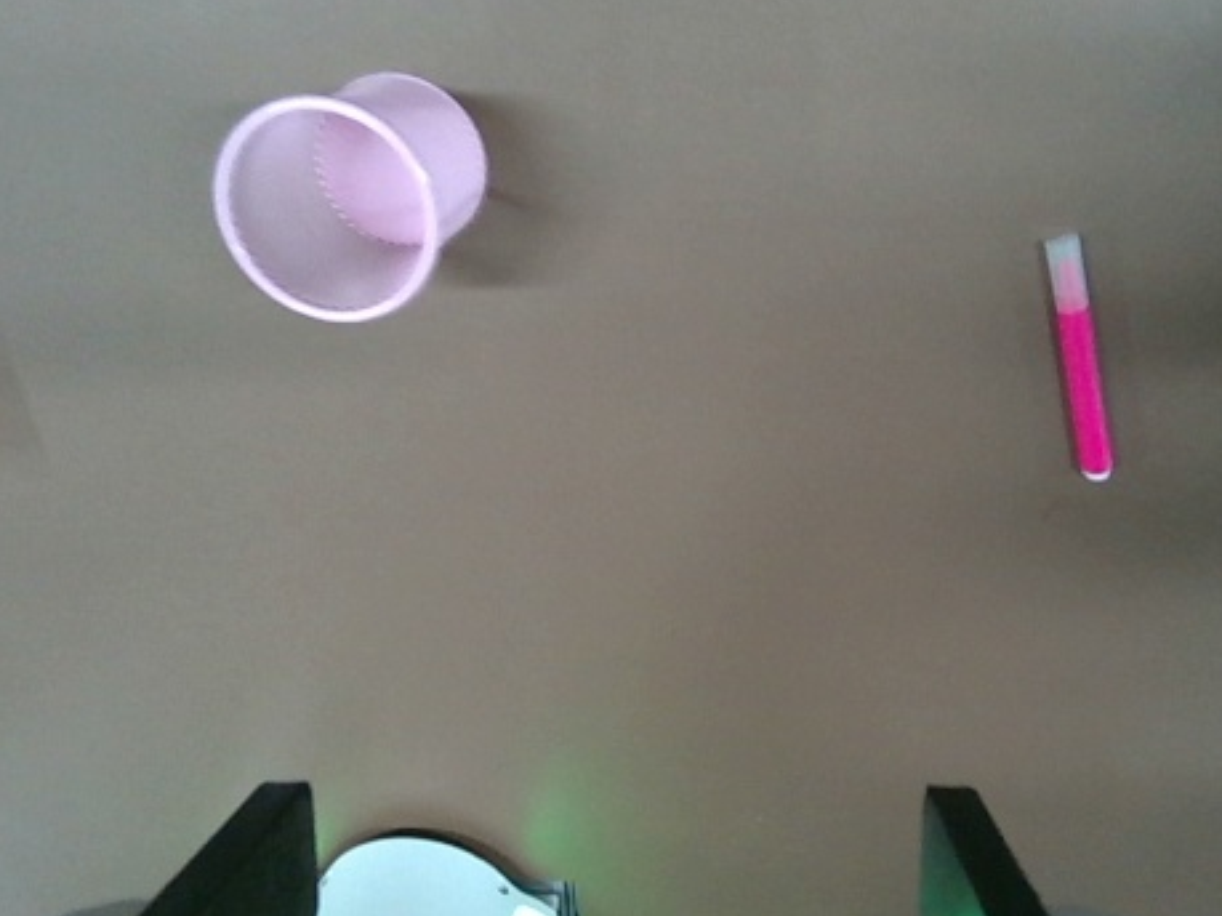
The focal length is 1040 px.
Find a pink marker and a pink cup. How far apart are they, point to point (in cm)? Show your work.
Pink marker: at (1087, 408), depth ≈ 51.7 cm
Pink cup: at (342, 190), depth ≈ 48.8 cm
Difference across the image ≈ 37.9 cm
Depth difference = 51.7 − 48.8 = 2.9 cm
Distance = √(difference across the image² + depth difference²) = √(37.9² + 2.9²) = 38.0 cm
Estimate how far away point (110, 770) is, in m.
0.69
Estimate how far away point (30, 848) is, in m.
0.73
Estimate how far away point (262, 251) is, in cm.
42.8
